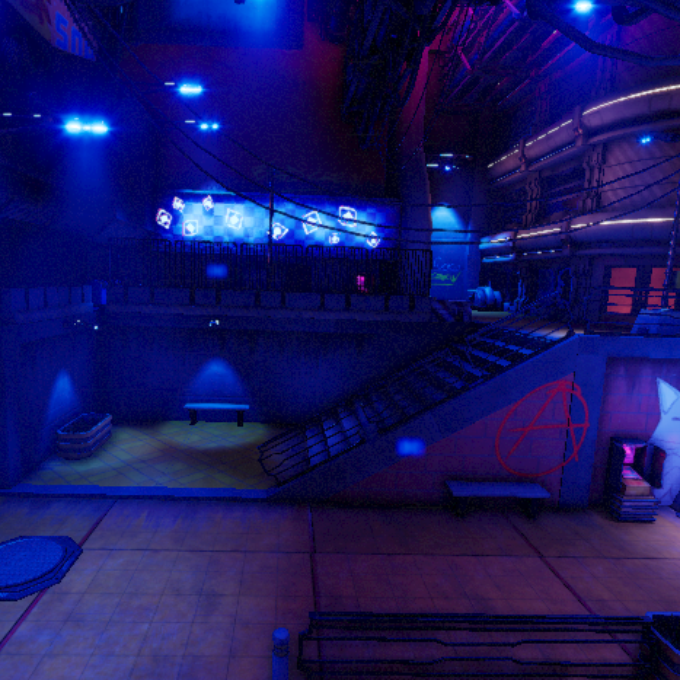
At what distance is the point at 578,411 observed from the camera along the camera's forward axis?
12.7 m

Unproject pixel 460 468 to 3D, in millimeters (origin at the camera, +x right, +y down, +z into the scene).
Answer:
(3121, 3392, 12572)

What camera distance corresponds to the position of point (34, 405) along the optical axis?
498 inches

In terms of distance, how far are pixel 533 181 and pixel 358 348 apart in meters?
15.1

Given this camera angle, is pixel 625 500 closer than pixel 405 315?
Yes

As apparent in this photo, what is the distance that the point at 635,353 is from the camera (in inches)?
498

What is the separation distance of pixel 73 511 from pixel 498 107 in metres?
31.1

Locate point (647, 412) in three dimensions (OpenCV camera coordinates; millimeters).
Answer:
(8133, 1965, 13228)

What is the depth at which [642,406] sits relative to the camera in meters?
13.2

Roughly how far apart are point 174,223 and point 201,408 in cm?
1068

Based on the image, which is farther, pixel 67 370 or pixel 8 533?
pixel 67 370

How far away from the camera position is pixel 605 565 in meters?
10.4

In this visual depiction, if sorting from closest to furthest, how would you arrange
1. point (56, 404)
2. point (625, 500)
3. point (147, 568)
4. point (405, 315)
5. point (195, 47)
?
point (147, 568) → point (625, 500) → point (56, 404) → point (405, 315) → point (195, 47)

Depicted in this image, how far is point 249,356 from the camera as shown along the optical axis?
17.9 metres

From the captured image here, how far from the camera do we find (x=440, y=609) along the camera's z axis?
28.0 feet

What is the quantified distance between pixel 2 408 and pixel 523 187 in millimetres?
27723

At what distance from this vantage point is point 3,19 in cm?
1100

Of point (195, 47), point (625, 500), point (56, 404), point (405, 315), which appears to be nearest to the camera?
point (625, 500)

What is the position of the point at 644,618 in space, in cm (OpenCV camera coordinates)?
(426, 394, 695)

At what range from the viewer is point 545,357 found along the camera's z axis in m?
12.4

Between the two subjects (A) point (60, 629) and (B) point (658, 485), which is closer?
(A) point (60, 629)

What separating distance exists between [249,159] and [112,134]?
7.87 meters

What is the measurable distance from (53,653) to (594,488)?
43.1 ft
